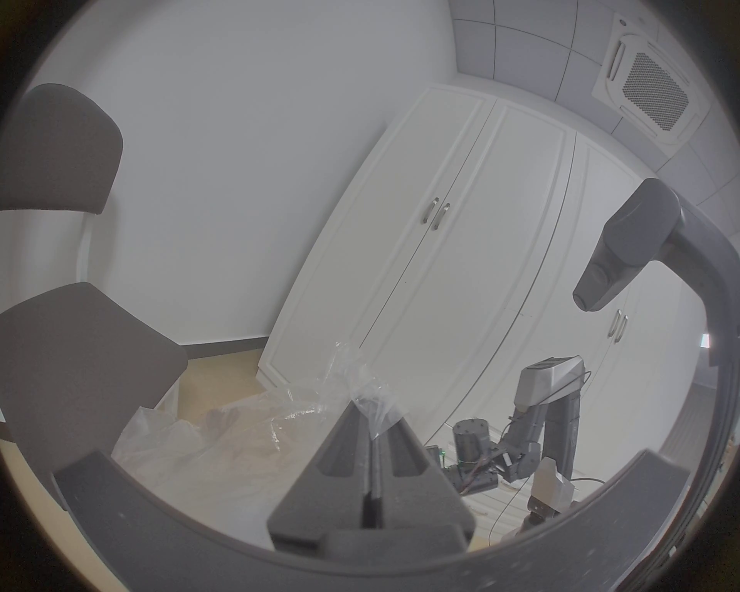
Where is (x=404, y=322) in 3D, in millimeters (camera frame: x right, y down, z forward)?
(118, 88, 667)

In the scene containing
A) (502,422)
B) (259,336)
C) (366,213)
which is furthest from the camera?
(259,336)

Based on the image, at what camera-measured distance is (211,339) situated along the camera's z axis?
0.799 meters

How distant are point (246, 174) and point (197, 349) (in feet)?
2.620

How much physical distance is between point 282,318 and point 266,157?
2.170 feet

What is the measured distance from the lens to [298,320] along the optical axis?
0.817 metres

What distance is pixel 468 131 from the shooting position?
61.1 centimetres

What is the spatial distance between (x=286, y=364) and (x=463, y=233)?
0.884 metres

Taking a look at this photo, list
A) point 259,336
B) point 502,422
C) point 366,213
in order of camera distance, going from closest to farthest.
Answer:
point 502,422 < point 366,213 < point 259,336

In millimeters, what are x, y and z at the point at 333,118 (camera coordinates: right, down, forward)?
(-157, -797, 695)

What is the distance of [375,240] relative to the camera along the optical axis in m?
0.722

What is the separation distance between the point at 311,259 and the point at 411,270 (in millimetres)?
415

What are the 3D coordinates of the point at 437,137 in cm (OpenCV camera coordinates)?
(28.0, -65.3, 65.9)

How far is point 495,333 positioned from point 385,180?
2.261 ft

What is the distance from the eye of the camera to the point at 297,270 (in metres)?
1.085

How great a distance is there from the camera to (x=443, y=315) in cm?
62.4

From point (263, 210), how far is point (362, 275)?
19.56 inches

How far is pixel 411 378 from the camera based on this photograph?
25.29 inches

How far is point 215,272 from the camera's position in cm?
67.8

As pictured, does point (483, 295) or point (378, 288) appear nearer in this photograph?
point (483, 295)

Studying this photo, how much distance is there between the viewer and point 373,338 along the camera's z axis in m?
0.698

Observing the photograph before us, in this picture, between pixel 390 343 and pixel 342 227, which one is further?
pixel 342 227

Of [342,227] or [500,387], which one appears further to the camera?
[342,227]
